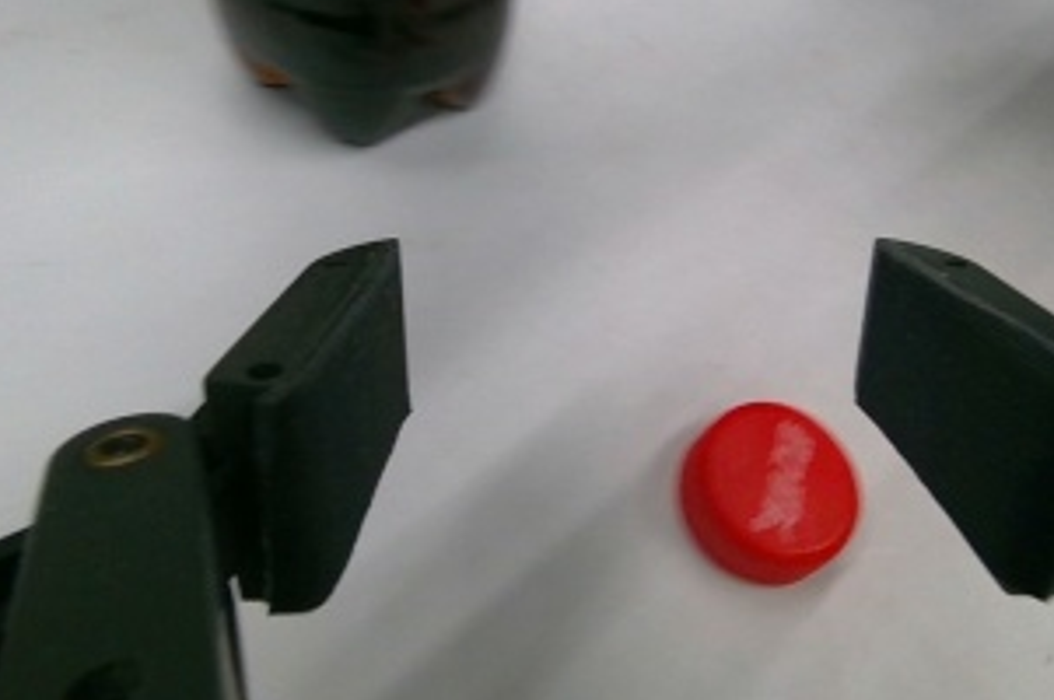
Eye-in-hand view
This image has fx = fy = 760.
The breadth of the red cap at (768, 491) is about 29 millimeters.
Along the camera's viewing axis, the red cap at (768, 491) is 127 millimeters out.
